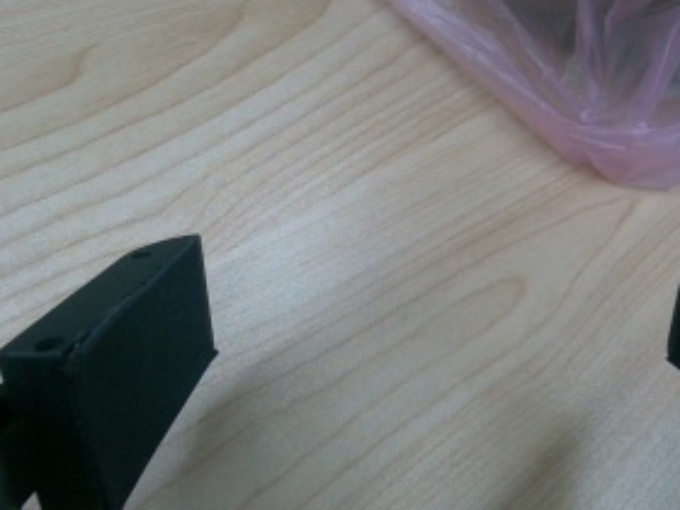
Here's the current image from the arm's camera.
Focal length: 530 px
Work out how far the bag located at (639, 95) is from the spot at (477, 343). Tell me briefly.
Somewhere around 86mm.
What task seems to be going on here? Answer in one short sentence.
The gripper is open above a wooden surface, possibly about to reach for the pink plastic item, though the exact task isn't clear.
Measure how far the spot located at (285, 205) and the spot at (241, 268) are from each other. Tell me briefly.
Estimated: 21mm.
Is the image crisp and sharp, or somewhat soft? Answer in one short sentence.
The image is somewhat soft and lacks fine detail.
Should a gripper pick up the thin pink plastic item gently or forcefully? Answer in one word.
Gently
